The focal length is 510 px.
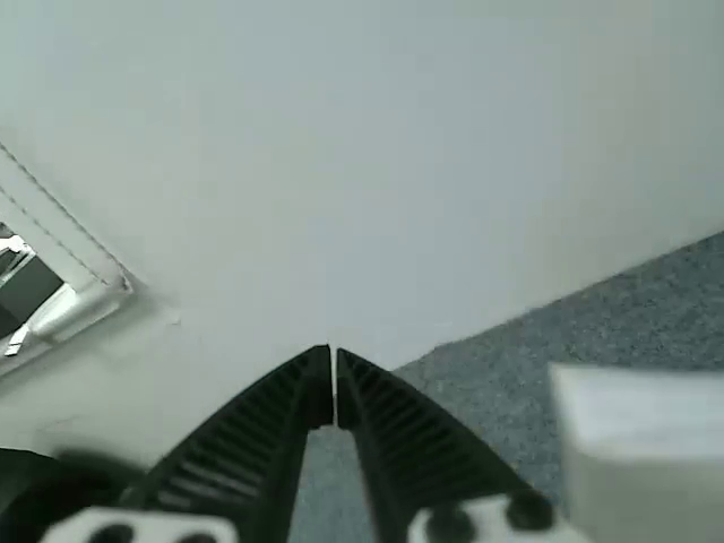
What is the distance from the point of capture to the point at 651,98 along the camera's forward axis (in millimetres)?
445

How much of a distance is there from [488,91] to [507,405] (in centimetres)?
29.0

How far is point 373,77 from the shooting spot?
447 millimetres

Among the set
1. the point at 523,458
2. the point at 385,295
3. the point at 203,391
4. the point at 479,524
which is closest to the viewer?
the point at 479,524

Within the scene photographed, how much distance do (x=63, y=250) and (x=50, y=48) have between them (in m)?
0.19

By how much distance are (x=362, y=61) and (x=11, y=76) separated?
11.72 inches

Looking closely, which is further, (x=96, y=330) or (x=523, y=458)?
(x=96, y=330)

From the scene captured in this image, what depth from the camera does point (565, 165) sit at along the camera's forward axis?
1.568 ft

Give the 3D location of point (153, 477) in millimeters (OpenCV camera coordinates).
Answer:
(-35, 34, 86)

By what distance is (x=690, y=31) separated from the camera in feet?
1.37

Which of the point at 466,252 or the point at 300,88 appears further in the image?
the point at 466,252

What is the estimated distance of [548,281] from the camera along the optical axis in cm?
54.0

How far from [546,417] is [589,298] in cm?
14.8

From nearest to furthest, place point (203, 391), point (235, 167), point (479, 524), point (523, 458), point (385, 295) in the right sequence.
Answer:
point (479, 524), point (523, 458), point (235, 167), point (385, 295), point (203, 391)

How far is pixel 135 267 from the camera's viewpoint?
1.748 ft

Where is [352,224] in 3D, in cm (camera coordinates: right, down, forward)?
(-0.8, -4.8, 51.4)

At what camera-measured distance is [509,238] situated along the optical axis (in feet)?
1.70

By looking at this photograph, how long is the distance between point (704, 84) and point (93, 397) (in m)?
0.73

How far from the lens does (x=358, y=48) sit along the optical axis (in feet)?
1.43

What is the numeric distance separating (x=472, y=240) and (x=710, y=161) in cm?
22.6

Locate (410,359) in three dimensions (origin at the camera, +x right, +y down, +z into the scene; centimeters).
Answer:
(5.9, 10.2, 60.1)

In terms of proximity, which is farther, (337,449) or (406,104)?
(337,449)

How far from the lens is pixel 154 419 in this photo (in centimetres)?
65.7
